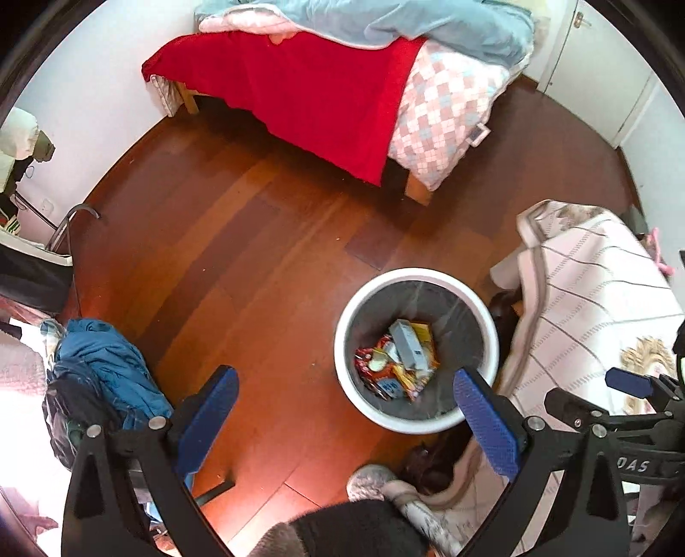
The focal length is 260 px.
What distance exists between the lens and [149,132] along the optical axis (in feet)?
3.181

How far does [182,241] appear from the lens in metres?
0.751

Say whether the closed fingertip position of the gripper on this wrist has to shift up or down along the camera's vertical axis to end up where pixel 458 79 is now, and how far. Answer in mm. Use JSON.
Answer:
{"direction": "up", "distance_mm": 445}

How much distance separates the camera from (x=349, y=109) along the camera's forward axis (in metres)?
0.540

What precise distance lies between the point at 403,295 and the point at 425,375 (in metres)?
0.184

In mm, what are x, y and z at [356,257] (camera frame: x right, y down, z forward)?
(32, -90, 715)

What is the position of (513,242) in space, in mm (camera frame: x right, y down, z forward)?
(556, -158, 729)

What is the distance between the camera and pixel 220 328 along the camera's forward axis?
0.650 metres

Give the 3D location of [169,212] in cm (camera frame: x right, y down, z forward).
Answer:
(-66.5, -29.7, 80.1)

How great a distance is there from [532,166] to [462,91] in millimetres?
825

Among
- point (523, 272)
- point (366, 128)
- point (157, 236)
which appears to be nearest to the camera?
point (523, 272)

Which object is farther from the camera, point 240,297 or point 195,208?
point 195,208

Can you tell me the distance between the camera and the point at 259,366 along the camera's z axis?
2.027 ft

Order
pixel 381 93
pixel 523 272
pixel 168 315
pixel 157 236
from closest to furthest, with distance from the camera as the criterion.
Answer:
1. pixel 523 272
2. pixel 381 93
3. pixel 168 315
4. pixel 157 236

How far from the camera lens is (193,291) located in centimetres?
68.8

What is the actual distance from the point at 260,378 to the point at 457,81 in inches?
31.54

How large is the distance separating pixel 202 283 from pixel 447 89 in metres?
0.796

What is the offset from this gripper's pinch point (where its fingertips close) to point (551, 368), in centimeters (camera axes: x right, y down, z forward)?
(26.9, 6.7, 12.2)

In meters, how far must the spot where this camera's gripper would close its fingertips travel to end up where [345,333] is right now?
0.241

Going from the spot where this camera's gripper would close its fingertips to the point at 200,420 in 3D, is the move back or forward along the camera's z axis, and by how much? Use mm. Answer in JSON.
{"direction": "back", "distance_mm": 56}

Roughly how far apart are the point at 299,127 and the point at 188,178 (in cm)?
53.2

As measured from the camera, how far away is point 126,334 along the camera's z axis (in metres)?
0.640

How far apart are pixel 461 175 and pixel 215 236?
87.7 centimetres

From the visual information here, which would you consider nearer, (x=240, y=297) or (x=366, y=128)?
(x=366, y=128)

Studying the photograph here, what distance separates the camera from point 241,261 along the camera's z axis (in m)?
0.718

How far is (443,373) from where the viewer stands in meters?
0.479

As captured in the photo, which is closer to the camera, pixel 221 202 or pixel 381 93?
pixel 381 93
